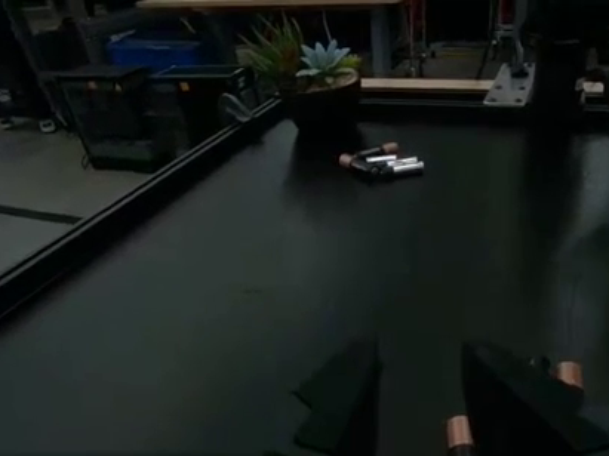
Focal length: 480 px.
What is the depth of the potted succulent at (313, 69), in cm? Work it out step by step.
Real size ≈ 8.7 cm
Endpoints: (280, 95), (341, 48)
Size in the image = √((341 - 280)² + (95 - 48)²) = 77 px
Depth = focal length · real size / size in the image = 480 · 8.7 / 77 = 54.2 cm
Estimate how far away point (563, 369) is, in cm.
25.2
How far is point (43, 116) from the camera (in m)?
3.254
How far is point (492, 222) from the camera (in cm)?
39.5
